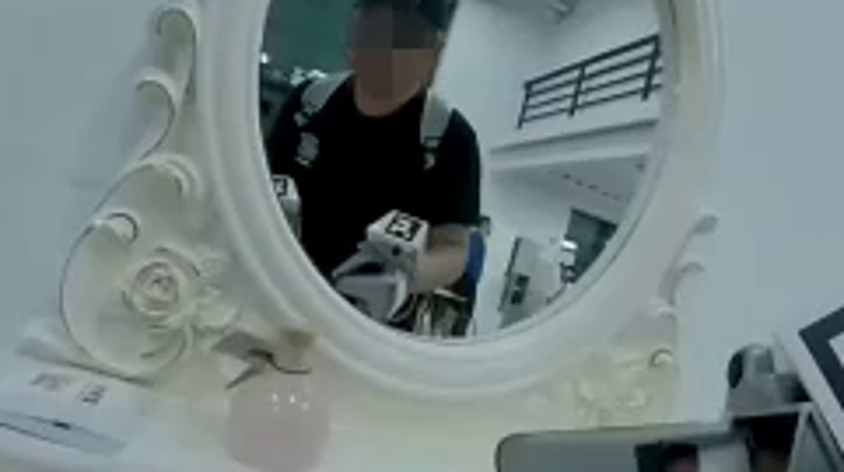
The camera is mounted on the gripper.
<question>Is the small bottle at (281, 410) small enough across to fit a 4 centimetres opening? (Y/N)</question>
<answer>N.</answer>
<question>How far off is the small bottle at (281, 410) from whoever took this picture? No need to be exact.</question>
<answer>I'd say 15 inches.</answer>
